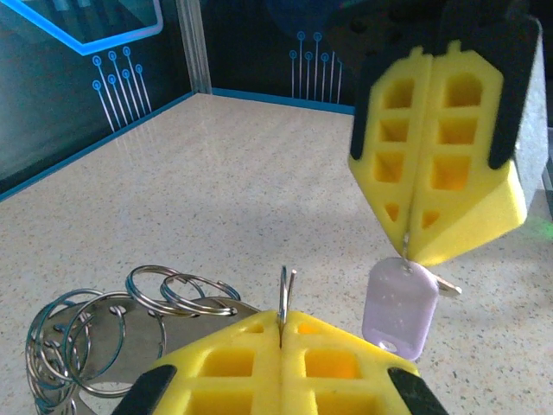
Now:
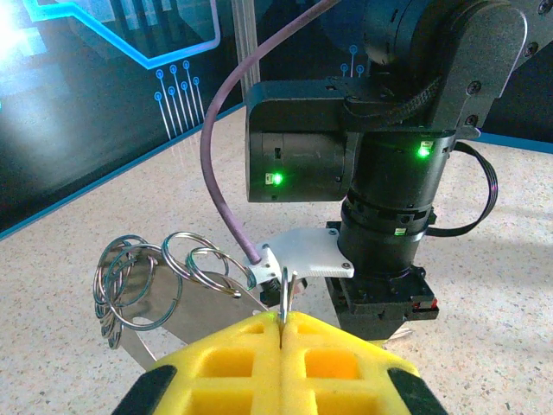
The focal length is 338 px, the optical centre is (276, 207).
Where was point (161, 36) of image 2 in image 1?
[95, 19]
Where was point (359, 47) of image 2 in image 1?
[306, 33]
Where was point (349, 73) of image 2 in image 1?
[298, 59]
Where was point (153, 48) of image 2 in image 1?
[87, 33]
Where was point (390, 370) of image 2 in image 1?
on the gripper
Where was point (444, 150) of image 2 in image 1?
moved
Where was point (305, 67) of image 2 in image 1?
[254, 54]
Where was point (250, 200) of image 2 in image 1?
moved
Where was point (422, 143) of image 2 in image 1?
moved
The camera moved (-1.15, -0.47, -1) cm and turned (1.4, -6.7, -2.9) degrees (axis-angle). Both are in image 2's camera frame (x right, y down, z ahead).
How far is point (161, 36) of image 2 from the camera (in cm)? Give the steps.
Same point in image 1: (95, 19)
Lens distortion: small
With the camera's turn undone = (95, 19) rotated by (-1.4, 6.7, 2.9) degrees = (154, 32)
Parallax in x = 154 − 161 = -7 px, too small to triangulate
Estimated depth ≈ 64.6 cm
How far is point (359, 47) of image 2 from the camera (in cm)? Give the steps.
Same point in image 1: (306, 33)
Lens distortion: small
With the camera's turn undone = (306, 33) rotated by (-1.4, 6.7, 2.9) degrees = (355, 43)
Parallax in x = 355 − 359 = -4 px, too small to triangulate
Estimated depth ≈ 70.1 cm
